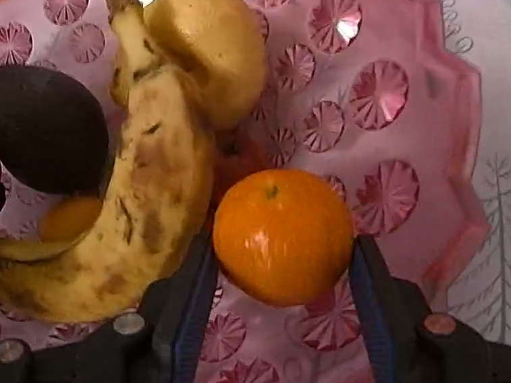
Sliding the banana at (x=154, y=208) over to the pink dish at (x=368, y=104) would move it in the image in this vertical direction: up.
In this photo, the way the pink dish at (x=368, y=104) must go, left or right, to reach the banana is left.
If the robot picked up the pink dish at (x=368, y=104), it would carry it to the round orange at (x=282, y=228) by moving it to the left in the frame.
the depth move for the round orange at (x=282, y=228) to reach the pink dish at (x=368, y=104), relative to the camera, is farther
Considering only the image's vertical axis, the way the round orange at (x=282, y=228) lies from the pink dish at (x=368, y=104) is down.
